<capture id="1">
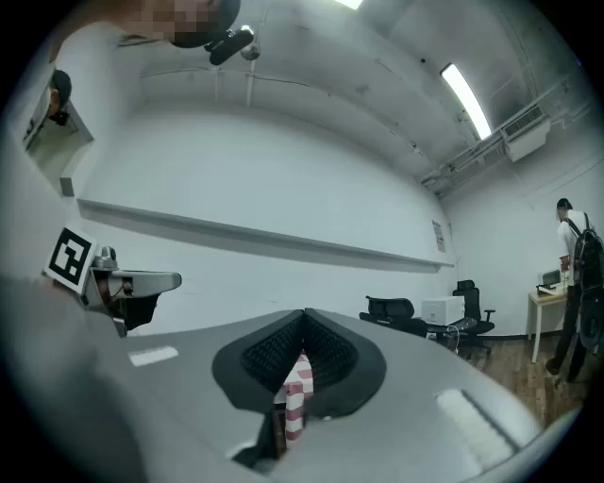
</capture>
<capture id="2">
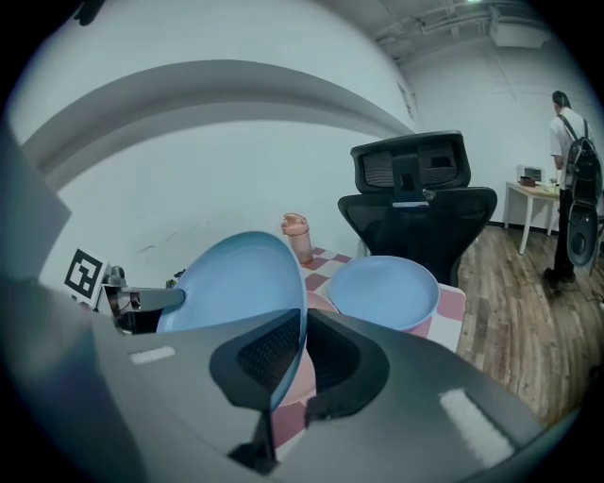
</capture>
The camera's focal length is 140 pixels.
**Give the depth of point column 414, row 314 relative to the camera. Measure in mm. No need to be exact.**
225 mm

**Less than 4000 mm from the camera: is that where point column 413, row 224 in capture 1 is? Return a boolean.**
true

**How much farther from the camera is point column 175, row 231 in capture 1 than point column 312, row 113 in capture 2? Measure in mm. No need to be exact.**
293 mm

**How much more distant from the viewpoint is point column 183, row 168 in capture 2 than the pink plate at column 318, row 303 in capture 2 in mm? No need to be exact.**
64 mm

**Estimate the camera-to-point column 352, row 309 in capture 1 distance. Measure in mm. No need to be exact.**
1189 mm

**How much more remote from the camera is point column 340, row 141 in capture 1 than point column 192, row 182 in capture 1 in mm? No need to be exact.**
756 mm

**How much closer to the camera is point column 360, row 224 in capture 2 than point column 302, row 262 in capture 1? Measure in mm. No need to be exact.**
643 mm

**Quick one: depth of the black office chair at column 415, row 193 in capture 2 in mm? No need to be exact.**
279 mm

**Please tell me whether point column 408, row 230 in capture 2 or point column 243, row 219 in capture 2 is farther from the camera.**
point column 243, row 219 in capture 2

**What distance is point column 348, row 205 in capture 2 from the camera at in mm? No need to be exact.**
482 mm

